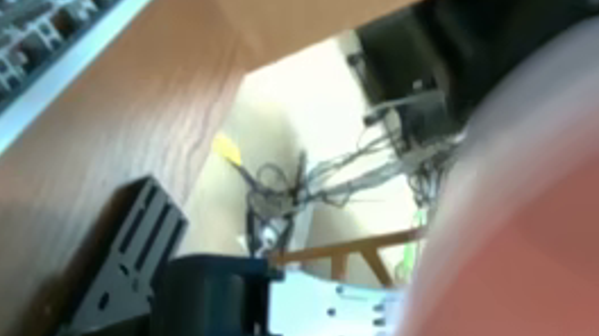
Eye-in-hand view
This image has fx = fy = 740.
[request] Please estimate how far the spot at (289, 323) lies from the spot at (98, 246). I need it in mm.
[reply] Around 222 millimeters, point to point.
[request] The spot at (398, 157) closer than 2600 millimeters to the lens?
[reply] No
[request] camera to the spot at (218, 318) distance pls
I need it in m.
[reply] That's 0.428 meters.
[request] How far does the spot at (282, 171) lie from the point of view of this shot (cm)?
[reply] Roughly 299.2 centimeters from the viewpoint.
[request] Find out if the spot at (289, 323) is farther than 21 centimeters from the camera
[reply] Yes
